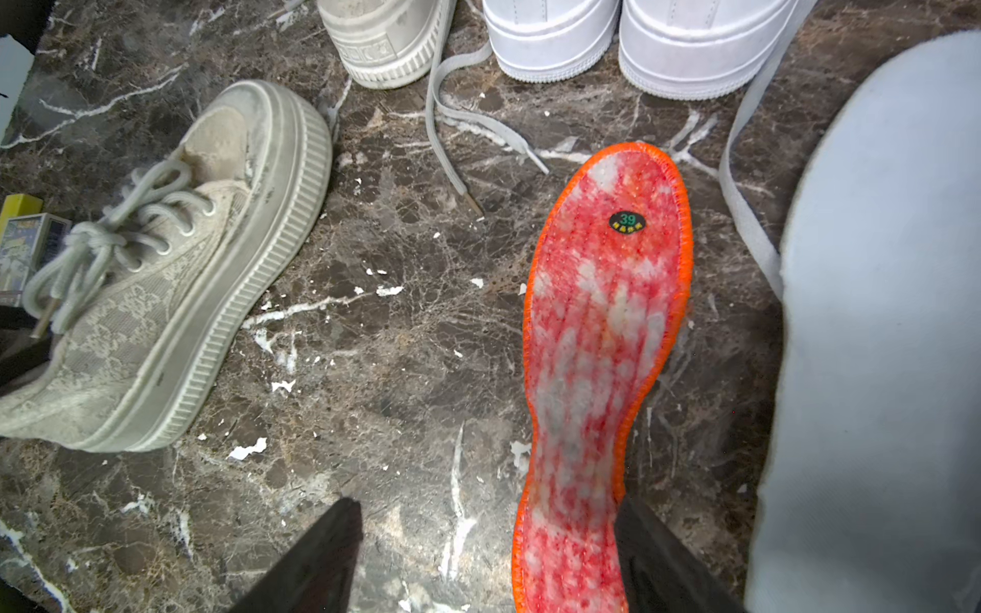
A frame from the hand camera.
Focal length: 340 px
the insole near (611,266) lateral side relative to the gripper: right
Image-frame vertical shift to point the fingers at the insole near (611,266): up
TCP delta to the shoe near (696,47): right 3.6in; up 4.7in; forward 4.9in
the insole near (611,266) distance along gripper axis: 3.9in
